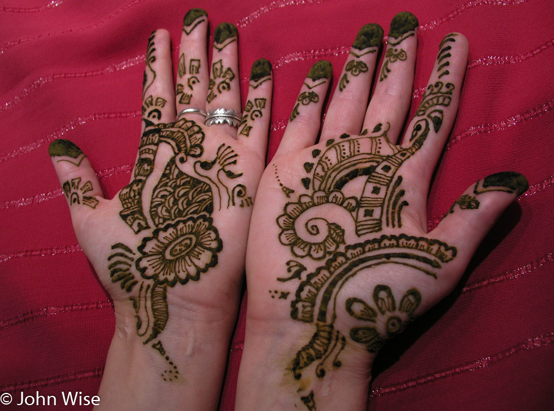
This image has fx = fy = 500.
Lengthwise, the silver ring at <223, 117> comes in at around 2.0 cm.
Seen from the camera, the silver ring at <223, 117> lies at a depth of 27.9 cm.
